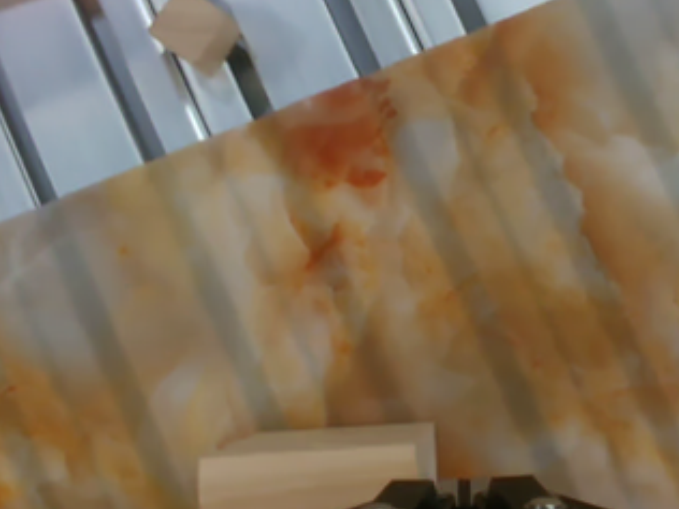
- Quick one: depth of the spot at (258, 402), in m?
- About 0.335 meters
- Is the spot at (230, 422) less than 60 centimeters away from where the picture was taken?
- Yes
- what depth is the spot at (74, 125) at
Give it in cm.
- About 35.3 centimeters
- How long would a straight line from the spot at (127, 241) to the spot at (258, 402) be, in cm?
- About 7.1 centimeters
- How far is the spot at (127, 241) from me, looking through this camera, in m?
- About 0.346 meters
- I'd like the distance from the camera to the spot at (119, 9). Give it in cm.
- About 35.3 centimeters
